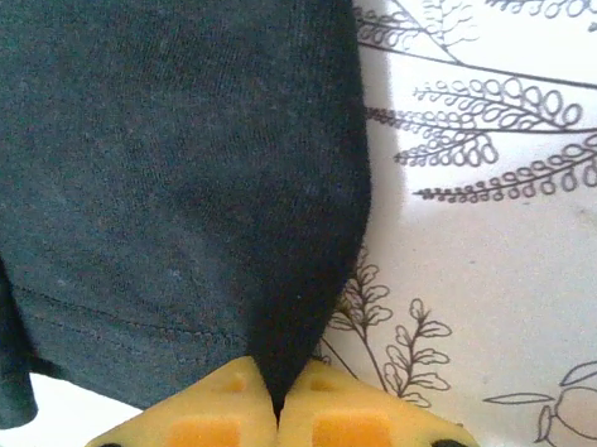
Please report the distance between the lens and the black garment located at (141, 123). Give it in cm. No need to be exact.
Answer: Around 8 cm
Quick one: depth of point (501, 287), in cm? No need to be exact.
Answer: Around 7 cm
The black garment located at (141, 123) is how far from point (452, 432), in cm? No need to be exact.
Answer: Around 6 cm
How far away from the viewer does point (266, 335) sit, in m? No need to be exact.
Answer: Around 0.09 m
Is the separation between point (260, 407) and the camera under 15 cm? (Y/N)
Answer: Y
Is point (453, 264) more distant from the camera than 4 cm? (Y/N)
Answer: Y
